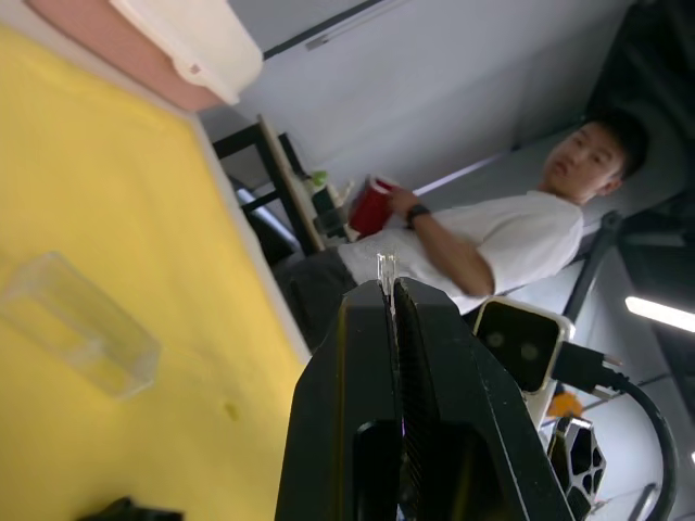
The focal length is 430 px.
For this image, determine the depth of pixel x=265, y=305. approx. 59.9 cm
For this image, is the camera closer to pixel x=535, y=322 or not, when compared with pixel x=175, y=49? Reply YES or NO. YES
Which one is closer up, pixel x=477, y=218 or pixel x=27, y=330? pixel x=27, y=330
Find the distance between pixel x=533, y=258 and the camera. approx. 100.6 cm
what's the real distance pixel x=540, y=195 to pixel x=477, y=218 approx. 18.1 cm
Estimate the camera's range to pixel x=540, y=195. approx. 108.7 cm
